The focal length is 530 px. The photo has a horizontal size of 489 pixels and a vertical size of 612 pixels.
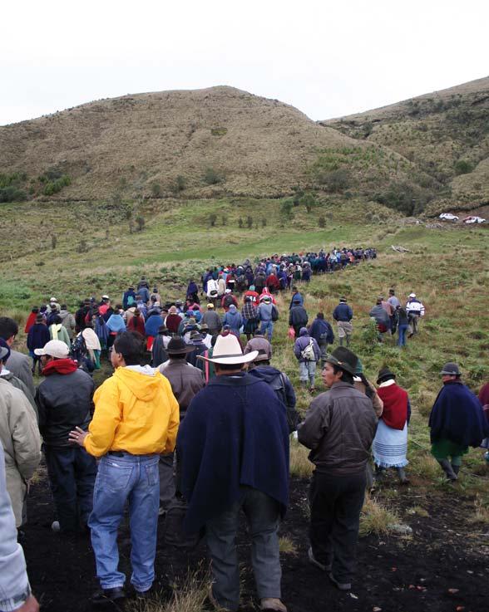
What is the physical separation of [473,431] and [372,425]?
3254 mm

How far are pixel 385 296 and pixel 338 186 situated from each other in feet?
150

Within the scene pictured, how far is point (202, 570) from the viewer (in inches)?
185

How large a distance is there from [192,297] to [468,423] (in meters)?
14.6

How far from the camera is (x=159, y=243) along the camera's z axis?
45.9 meters

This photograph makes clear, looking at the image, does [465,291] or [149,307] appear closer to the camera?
[149,307]

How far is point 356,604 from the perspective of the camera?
4.44m

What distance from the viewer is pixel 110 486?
13.7ft

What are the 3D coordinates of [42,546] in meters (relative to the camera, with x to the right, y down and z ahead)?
(-1.94, 2.32, 5.13)

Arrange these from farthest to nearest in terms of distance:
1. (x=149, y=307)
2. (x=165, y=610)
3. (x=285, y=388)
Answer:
1. (x=149, y=307)
2. (x=285, y=388)
3. (x=165, y=610)

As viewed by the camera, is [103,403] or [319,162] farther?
[319,162]

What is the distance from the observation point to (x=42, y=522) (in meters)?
5.77

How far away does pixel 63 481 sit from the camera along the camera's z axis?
17.6 feet

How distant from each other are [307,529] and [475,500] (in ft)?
8.92

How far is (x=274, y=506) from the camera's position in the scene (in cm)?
413

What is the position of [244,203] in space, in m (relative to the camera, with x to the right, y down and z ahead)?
(-0.05, -12.29, 63.69)

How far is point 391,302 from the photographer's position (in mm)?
18094

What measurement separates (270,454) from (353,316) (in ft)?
57.3

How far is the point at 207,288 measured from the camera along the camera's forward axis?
72.1 feet

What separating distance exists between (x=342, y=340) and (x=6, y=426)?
45.3 feet

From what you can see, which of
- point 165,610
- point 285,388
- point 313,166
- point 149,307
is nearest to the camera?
point 165,610

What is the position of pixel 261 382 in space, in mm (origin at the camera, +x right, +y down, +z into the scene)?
(134, 599, 4184)
